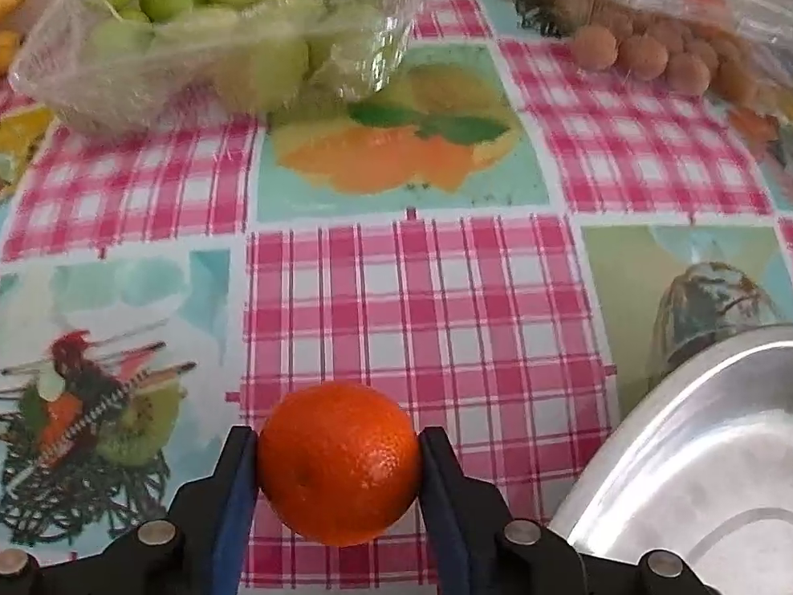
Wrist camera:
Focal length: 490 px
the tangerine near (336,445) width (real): 0.037 m
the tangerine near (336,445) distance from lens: 0.100 m
